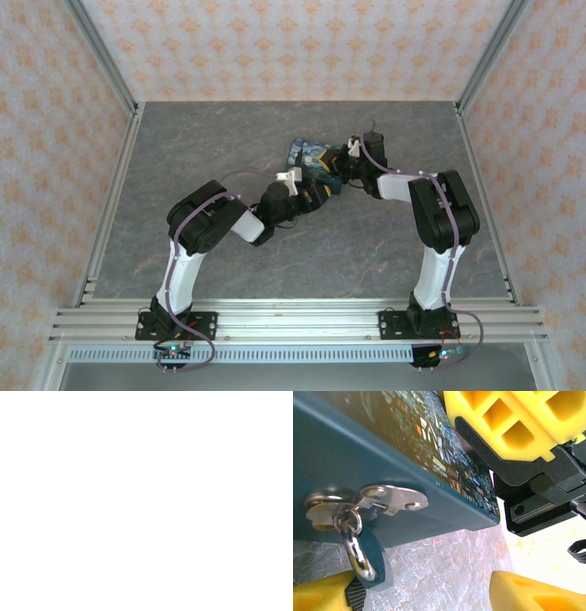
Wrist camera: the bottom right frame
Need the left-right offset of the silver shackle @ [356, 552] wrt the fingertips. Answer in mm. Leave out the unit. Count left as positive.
21
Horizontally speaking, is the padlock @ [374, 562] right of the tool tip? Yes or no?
no
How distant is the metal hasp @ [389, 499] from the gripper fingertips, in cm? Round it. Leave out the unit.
5
